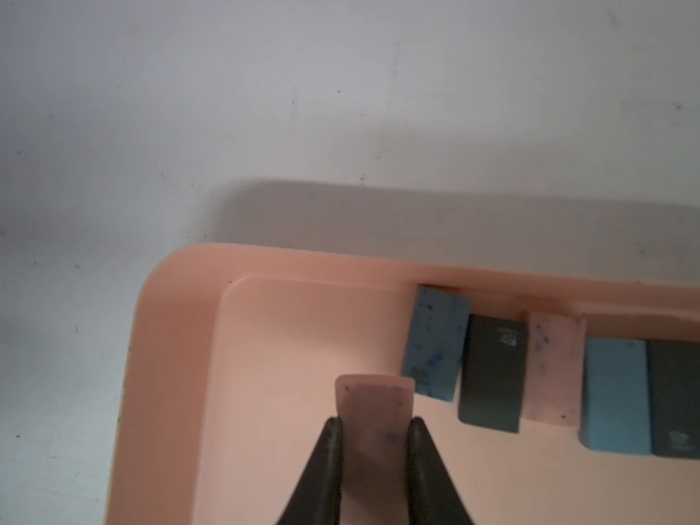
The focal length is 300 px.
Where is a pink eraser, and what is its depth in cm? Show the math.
Pixel: (555, 333)
Edges: (525, 367), (582, 371)
Apparent size = √((582 - 525)² + (371 - 367)²) = 57 px
Real size ≈ 2.5 cm
Distance from the camera = focal length × real size / apparent size = 300 × 2.5 / 57 = 13.2 cm
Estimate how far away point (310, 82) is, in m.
0.166
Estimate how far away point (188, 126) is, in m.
0.168
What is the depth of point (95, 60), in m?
0.177
